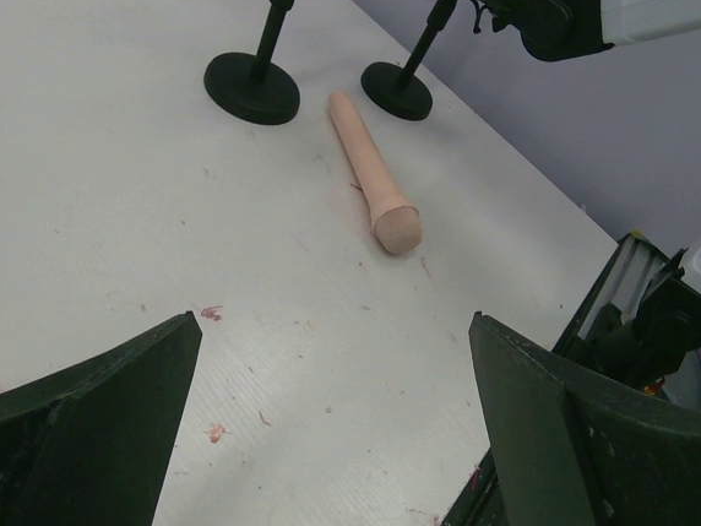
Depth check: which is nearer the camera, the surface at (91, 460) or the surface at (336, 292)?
the surface at (91, 460)
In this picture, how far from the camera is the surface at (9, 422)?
71mm
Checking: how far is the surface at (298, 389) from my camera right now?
369mm
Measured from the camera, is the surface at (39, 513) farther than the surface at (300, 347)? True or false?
false
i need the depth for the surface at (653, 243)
726mm
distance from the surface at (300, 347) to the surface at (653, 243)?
615mm
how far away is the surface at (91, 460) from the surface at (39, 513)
15mm
